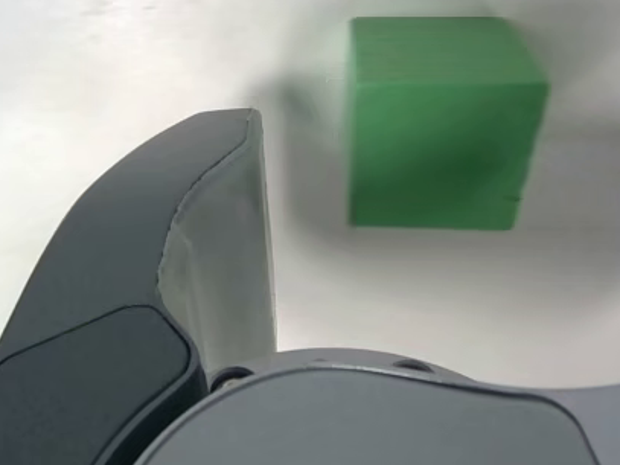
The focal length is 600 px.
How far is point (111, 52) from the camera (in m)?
0.17
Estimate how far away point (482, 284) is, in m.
0.21
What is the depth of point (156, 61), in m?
0.17
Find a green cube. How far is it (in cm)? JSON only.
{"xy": [450, 92], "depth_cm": 12.3}
